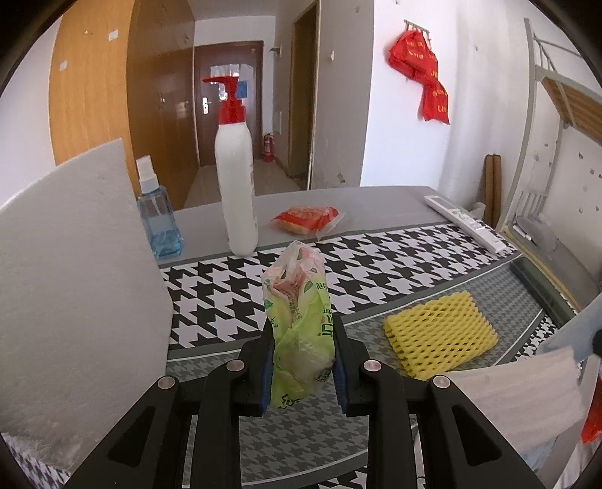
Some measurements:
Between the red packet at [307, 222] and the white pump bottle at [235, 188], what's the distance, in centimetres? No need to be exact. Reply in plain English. The direct distance between the red packet and the white pump bottle at [235, 188] works out to 11 cm.
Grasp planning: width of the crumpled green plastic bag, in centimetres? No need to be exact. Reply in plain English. The crumpled green plastic bag is approximately 3 cm in width.
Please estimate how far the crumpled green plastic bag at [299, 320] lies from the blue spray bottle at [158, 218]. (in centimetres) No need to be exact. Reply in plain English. The distance of the crumpled green plastic bag from the blue spray bottle at [158, 218] is about 23 cm.
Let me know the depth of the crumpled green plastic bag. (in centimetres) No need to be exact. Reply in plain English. The range from the camera to the crumpled green plastic bag is 10 cm.
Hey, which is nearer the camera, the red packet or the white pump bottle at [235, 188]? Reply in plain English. Comparing the red packet and the white pump bottle at [235, 188], the smaller distance from the camera belongs to the white pump bottle.
